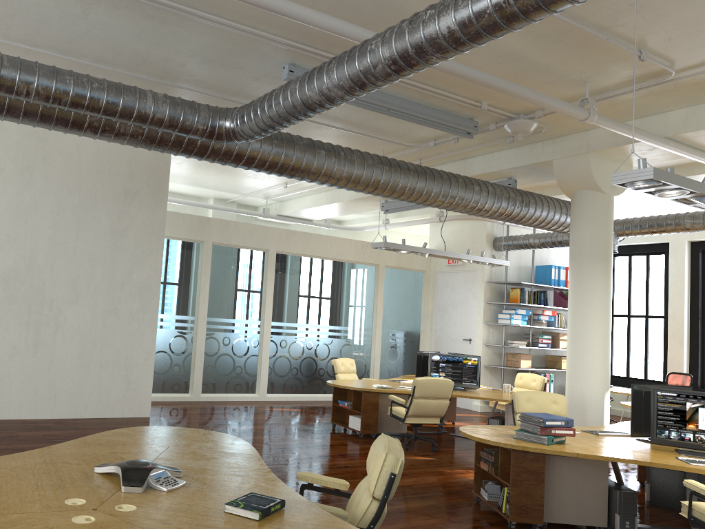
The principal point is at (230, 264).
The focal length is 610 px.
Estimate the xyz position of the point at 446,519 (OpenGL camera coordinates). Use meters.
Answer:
(1.92, -2.27, -5.44)

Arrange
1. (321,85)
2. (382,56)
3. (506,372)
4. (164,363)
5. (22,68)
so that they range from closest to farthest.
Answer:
1. (382,56)
2. (321,85)
3. (22,68)
4. (164,363)
5. (506,372)

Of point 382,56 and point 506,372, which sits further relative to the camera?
point 506,372

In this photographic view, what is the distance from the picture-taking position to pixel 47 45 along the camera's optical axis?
6.66 metres

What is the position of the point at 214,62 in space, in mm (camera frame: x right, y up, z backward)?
(-178, 2242, -6773)

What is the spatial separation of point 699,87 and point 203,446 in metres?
6.47

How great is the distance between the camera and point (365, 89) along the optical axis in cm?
446

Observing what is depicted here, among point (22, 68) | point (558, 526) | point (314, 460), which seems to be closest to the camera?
point (22, 68)

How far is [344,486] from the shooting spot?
12.7 ft

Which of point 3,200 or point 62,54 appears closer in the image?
point 62,54

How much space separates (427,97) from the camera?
24.1 feet

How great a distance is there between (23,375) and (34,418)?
63 cm

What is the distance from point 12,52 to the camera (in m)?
6.91

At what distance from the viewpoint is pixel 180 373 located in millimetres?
11452

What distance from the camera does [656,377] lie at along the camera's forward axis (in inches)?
720

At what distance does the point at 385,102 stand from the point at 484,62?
4.02 ft

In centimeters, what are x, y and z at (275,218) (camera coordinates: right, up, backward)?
(109, 110, -1471)

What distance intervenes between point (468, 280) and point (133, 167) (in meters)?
8.15

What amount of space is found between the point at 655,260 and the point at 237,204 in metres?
13.3

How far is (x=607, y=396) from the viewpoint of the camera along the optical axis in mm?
8068

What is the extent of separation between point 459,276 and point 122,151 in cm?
836

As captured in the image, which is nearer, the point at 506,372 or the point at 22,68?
the point at 22,68

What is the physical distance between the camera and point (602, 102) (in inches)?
280
